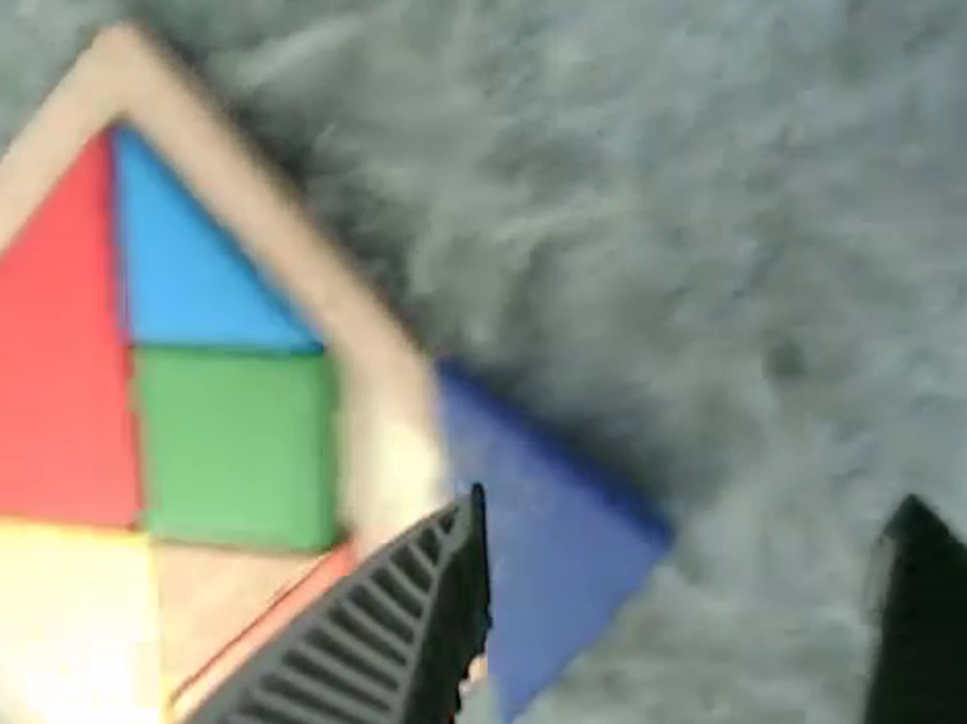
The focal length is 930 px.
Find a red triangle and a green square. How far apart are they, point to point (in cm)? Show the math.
Red triangle: pixel (31, 416), depth ~ 16.7 cm
Green square: pixel (237, 426), depth ~ 16.1 cm
Gap in the image plane ~ 3.9 cm
Depth gap = 16.7 - 16.1 = 0.6 cm
Total distance = sqrt(gap in the image plane**2 + depth gap**2) = sqrt(3.9**2 + 0.6**2) = 3.9 cm
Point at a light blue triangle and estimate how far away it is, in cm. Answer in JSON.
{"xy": [196, 293], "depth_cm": 15.6}
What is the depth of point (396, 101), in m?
0.150
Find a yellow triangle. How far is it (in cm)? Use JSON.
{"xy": [40, 607], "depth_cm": 17.9}
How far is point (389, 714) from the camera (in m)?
0.088
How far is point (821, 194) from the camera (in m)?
0.144
